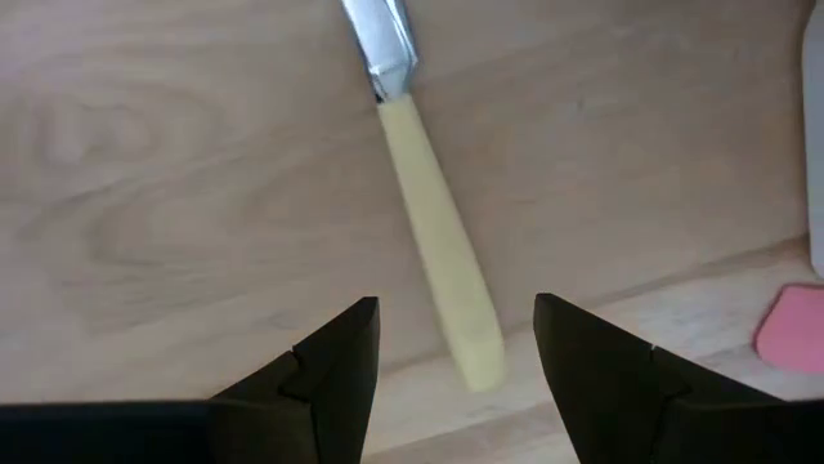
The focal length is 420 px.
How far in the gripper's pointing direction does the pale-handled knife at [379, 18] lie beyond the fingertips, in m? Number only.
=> 0.027
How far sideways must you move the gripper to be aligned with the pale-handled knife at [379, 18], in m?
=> left by 0.020
